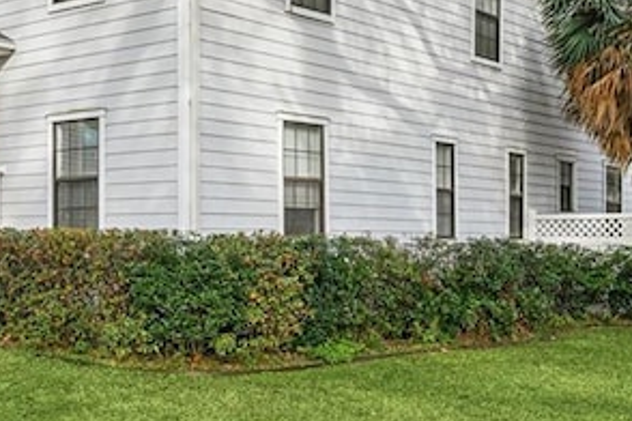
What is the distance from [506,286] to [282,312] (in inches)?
143

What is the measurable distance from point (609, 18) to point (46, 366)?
34.4ft

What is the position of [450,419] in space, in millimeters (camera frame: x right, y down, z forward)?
(895, 1403, 6857)

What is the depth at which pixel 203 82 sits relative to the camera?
35.1 feet

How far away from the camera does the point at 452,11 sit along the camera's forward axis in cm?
1529

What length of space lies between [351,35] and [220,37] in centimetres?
265

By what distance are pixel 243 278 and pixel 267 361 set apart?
81cm

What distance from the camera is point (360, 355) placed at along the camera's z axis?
957 centimetres

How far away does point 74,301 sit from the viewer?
9.13 m

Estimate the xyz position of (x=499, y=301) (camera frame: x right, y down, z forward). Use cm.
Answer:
(207, 102, 1149)

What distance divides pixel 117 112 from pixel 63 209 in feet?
4.81

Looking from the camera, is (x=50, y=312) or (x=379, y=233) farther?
(x=379, y=233)

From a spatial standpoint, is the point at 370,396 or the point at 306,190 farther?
the point at 306,190

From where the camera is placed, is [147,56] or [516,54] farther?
[516,54]

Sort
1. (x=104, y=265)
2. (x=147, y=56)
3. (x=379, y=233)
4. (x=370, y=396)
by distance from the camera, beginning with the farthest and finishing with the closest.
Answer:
(x=379, y=233) → (x=147, y=56) → (x=104, y=265) → (x=370, y=396)

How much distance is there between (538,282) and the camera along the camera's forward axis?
12.4m

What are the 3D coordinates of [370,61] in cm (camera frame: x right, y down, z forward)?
(73, -202, 1342)

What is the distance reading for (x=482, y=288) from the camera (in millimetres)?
11370

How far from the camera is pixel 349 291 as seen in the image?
974cm

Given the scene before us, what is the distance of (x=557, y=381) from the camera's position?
859 cm

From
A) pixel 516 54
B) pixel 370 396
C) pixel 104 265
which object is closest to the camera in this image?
pixel 370 396

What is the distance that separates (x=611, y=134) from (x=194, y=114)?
716cm

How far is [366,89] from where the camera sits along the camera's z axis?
13327 mm
